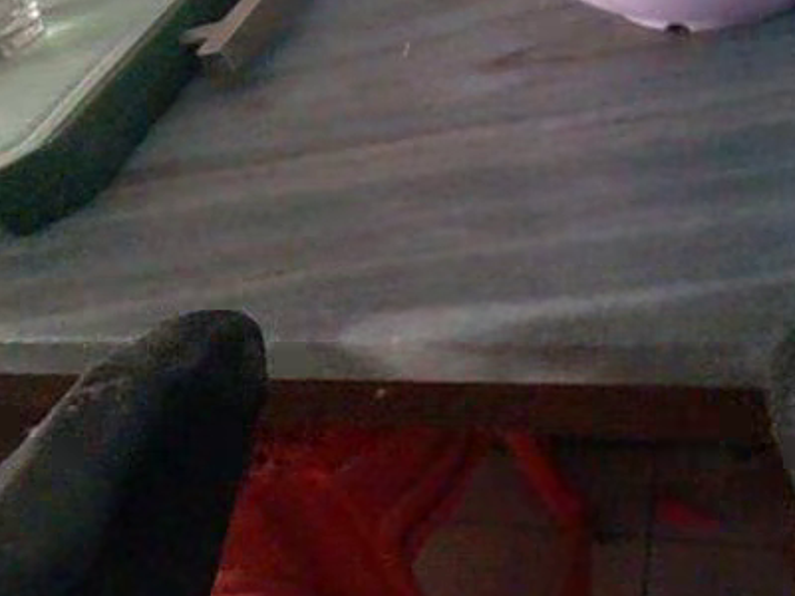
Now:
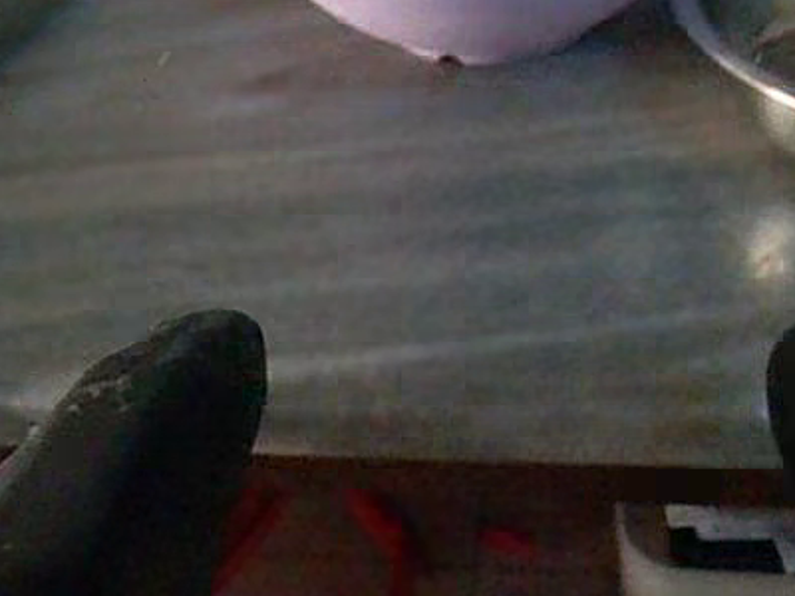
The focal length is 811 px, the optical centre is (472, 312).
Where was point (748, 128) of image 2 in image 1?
out of view
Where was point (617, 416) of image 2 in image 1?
out of view
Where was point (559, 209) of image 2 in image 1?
out of view
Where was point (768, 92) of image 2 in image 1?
out of view
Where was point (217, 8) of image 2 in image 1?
out of view
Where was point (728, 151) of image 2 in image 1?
out of view
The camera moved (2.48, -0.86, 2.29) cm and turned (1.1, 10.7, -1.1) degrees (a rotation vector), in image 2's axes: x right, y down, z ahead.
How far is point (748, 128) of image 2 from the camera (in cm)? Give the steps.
In image 1: out of view, so can't triangulate
Estimated depth ≈ 19.5 cm
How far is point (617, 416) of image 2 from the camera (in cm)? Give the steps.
In image 1: out of view, so can't triangulate
Estimated depth ≈ 14.6 cm
